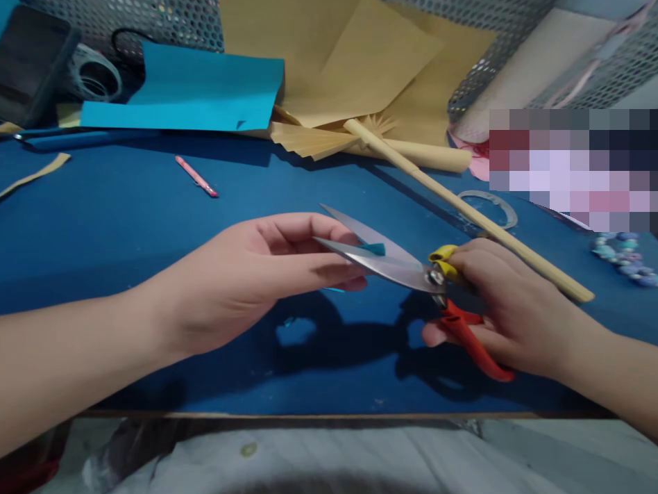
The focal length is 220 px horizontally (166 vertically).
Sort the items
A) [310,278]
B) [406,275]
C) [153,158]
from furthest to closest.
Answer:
[153,158]
[406,275]
[310,278]

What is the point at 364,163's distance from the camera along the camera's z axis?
322 mm

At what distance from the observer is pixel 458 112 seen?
1.505ft

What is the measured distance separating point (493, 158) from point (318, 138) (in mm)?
258

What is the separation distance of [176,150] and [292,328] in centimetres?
30.8

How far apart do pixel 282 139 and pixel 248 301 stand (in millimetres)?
290

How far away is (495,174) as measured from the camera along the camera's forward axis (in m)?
0.339

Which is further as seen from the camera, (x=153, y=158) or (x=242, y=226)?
(x=153, y=158)

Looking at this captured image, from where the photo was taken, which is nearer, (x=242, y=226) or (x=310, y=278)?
(x=310, y=278)

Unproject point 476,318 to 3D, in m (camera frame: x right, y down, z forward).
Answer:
(0.100, 0.065, 0.157)

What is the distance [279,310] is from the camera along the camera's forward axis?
0.177 m

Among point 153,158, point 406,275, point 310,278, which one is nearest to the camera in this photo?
point 310,278

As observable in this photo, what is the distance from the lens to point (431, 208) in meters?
0.299

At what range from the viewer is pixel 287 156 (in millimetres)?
297

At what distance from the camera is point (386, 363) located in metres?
0.174

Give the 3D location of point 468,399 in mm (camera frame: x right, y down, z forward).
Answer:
(105, 154, 174)

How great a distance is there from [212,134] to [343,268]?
33.5cm

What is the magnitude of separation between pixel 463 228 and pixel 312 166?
223 mm

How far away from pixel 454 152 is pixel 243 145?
0.302 metres

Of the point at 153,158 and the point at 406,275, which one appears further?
the point at 153,158

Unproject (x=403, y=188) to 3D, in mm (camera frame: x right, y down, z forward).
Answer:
(101, -105, 309)

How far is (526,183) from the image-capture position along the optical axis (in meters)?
0.329

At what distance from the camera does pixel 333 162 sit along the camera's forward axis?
30.9cm
